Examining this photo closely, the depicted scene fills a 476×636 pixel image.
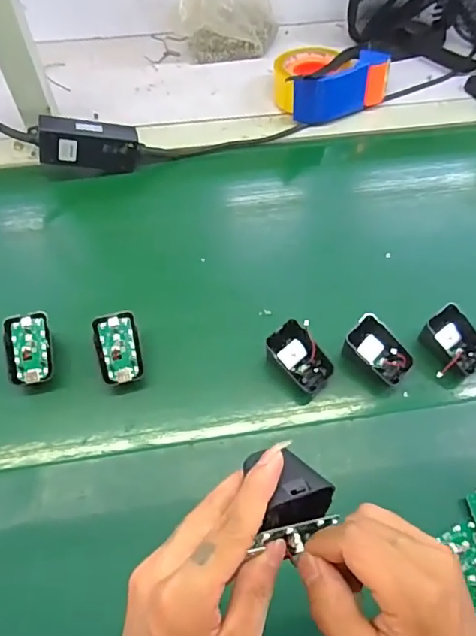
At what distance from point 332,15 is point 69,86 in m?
0.461

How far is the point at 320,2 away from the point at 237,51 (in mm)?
192

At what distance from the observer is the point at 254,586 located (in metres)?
0.247

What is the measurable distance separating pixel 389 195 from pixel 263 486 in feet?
1.671

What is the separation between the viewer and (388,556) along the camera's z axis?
9.35 inches

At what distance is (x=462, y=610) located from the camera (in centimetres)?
22.8

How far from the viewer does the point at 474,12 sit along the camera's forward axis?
0.785m

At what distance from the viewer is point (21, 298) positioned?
0.661m

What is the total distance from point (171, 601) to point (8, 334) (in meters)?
0.356

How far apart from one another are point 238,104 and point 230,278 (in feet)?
0.844

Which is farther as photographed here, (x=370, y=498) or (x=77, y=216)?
(x=77, y=216)

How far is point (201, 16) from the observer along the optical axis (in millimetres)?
712

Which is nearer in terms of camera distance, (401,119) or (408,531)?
(408,531)

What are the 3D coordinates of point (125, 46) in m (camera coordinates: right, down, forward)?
(-0.182, -0.439, 0.810)

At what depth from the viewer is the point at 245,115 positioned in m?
0.717

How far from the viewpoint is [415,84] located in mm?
760

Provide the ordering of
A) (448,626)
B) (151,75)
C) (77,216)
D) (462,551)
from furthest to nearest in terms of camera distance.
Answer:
(151,75)
(77,216)
(462,551)
(448,626)

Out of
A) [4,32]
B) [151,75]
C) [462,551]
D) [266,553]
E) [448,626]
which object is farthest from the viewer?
[151,75]

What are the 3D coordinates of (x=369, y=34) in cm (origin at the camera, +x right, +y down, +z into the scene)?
(21.1, -45.6, 79.8)

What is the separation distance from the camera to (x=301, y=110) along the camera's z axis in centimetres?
69.0

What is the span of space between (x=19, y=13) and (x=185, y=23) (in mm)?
269

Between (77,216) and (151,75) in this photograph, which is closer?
(77,216)

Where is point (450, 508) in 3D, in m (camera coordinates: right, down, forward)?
(0.189, 0.169, 0.433)
